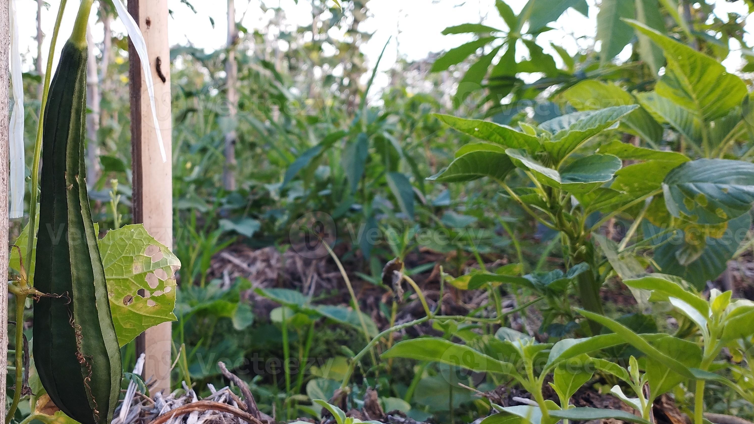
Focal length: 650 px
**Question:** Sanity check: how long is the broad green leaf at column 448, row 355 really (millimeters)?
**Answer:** roughly 90 millimeters

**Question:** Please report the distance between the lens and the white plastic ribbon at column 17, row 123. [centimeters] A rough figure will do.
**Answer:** roughly 42 centimeters

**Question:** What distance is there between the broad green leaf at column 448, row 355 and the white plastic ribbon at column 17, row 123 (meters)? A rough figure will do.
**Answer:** roughly 0.34 meters

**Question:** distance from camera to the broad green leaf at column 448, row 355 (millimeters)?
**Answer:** roughly 473 millimeters

